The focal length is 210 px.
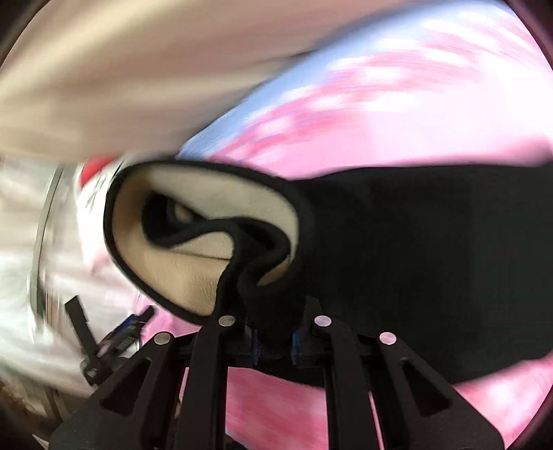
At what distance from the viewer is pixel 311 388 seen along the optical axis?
0.16m

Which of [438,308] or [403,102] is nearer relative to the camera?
[438,308]

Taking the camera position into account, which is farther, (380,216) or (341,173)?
(341,173)

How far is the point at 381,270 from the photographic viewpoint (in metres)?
0.15

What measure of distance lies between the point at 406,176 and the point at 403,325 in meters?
0.12

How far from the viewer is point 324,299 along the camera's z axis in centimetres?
16.7

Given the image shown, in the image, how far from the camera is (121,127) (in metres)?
0.36

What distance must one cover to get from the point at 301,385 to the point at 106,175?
72.0cm

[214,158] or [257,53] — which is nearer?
[257,53]

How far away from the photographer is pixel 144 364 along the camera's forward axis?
51mm

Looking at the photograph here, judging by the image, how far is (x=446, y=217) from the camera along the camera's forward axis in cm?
12.1

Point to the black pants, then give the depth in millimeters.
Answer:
(415, 242), 135 millimeters

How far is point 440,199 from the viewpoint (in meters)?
0.13

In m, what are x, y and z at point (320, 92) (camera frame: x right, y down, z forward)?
(0.059, -0.175, 0.238)

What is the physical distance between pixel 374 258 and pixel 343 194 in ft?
0.21

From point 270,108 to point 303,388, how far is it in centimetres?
37.2

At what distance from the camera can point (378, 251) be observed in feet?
0.50

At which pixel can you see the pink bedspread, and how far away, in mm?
(397, 138), 162 mm

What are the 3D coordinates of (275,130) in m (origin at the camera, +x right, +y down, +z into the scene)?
(0.000, -0.132, 0.280)
